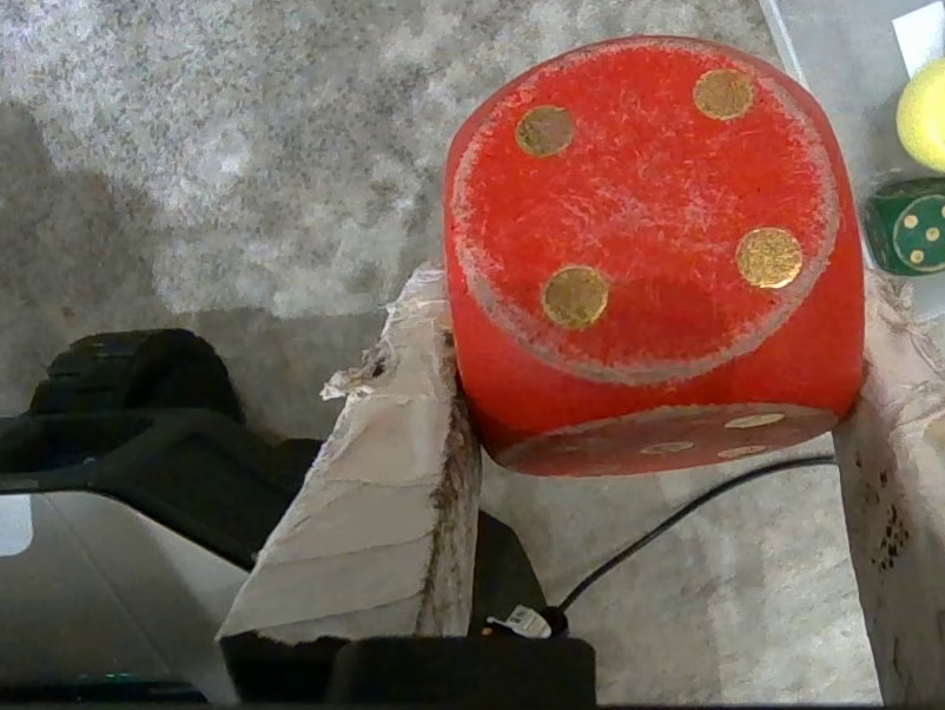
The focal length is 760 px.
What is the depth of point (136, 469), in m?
0.304
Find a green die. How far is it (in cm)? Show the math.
Pixel: (918, 216)
Opposite edges: (913, 180), (926, 274)
Size in the image = √((926 - 913)² + (274 - 180)²) = 95 px
True size ≈ 5.6 cm
Depth = focal length × true size / size in the image = 760 × 5.6 / 95 = 44.8 cm
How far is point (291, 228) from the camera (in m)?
0.511
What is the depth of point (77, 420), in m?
0.356
